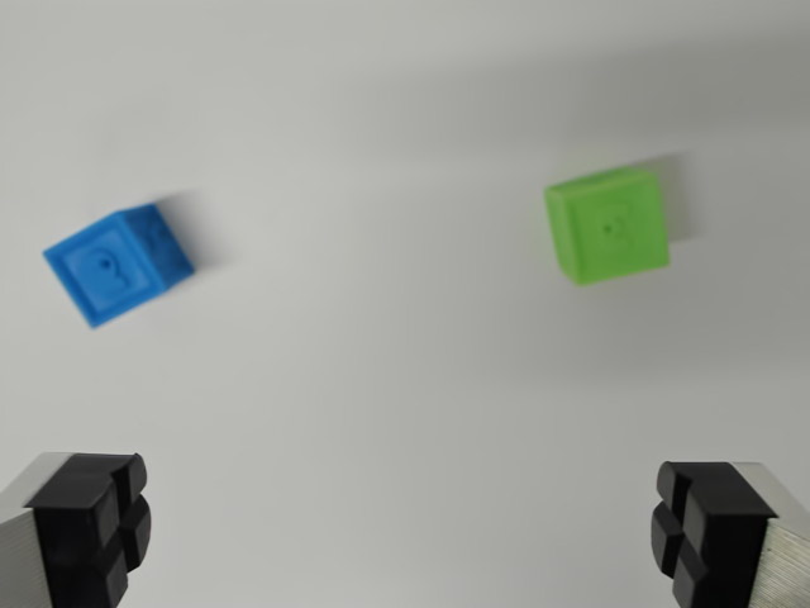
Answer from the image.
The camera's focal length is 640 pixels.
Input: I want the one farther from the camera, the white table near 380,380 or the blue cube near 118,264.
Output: white table
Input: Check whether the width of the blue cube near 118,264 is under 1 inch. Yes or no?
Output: No
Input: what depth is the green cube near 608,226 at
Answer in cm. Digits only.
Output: 37.0
